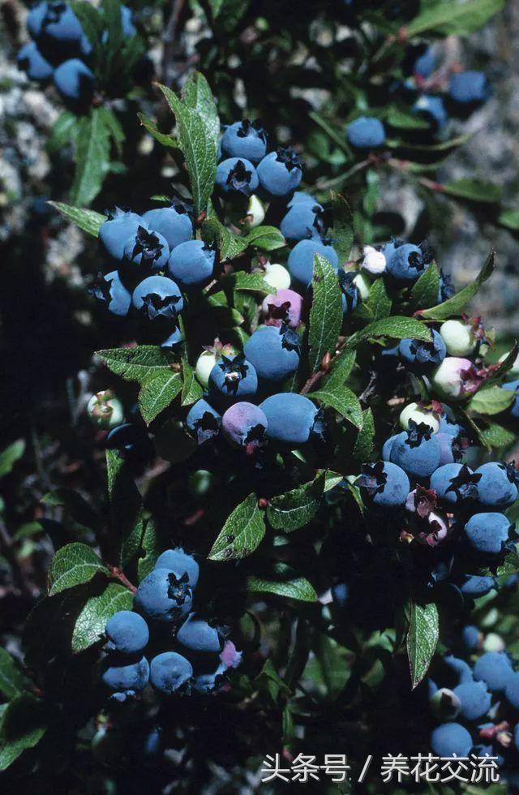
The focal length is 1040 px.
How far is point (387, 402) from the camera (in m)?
0.190
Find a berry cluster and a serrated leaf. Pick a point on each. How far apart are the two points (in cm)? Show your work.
Berry cluster: at (169, 632), depth ~ 17.5 cm
Serrated leaf: at (195, 148), depth ~ 17.7 cm
Difference in the image plane ~ 8.2 cm
Depth difference = 17.7 - 17.5 = 0.2 cm
Straight-line distance = sqrt(difference in the image plane**2 + depth difference**2) = sqrt(8.2**2 + 0.2**2) = 8.2 cm
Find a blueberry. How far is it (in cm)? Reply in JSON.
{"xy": [164, 595], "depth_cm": 16.6}
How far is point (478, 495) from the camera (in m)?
0.170
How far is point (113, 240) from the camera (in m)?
0.171
